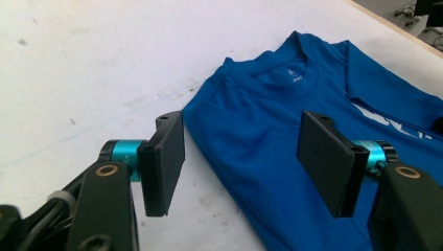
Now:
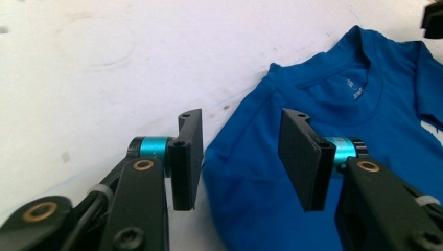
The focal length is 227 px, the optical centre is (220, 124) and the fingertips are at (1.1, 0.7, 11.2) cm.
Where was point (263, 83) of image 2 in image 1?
[218, 71]
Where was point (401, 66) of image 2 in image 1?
[334, 59]
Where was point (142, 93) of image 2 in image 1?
[128, 81]
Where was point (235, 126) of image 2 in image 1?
[198, 100]
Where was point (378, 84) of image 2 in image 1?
[315, 72]
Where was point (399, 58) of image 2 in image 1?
[334, 53]
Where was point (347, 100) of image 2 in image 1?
[287, 83]
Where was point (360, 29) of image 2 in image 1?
[298, 33]
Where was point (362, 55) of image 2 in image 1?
[302, 53]
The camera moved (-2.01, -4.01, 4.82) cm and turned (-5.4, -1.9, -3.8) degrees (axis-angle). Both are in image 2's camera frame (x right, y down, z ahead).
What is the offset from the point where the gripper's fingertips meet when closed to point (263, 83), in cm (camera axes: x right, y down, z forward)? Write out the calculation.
Same point in image 1: (218, 71)
Lens distortion: small
Without the rotation = (218, 71) rotated by (5.4, 1.9, 3.8) degrees = (230, 48)
Shift in y = 48 - 83 = -35 px
Pixels from centre = 48 - 124 = -76 px
Depth = (focal length · move down - pixels from centre · move ahead) / shift = (227 · (-4.01) - (-76) · 4.82) / (-35) = (-910.27 - (-366.32)) / (-35) = -543.95 / (-35) = 15.5 cm
Right of the camera = (x - centre x) · depth / focal length = (263 - 220) · 15.5 / 227 = 2.9 cm
Down from the camera = (y - centre y) · depth / focal length = (83 - 124) · 15.5 / 227 = -2.8 cm
From the fingertips = (right, down, depth) - fingertips = (2.9, -2.8, 15.5) - (1.1, 0.7, 11.2) = (1.8, -3.5, 4.3) cm
Between the fingers? no
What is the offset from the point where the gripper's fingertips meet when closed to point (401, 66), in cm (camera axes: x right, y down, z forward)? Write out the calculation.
Same point in image 1: (334, 59)
Lens distortion: small
Without the rotation = (334, 59) rotated by (5.4, 1.9, 3.8) degrees = (352, 42)
Shift in x = 352 - 401 = -49 px
Pixels from centre = 352 - 220 = 132 px
Depth = (focal length · move right - pixels from centre · move ahead) / shift = (227 · (-2.01) - 132 · 4.82) / (-49) = (-456.27 - 636.24) / (-49) = -1092.51 / (-49) = 22.3 cm
Right of the camera ≈ 18.0 cm
Down from the camera ≈ -5.8 cm
From the fingertips = (right, down, depth) - fingertips = (18.0, -5.8, 22.3) - (1.1, 0.7, 11.2) = (16.9, -6.5, 11.1) cm
Between the fingers? no
